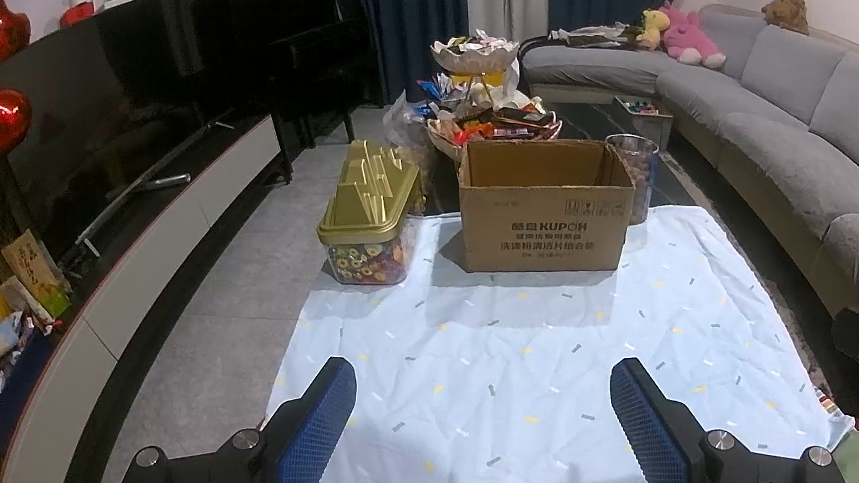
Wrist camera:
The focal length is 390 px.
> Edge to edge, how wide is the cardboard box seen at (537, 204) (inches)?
8.9 inches
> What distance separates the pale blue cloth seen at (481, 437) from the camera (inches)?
14.9 inches
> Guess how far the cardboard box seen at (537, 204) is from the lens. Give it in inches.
19.3 inches
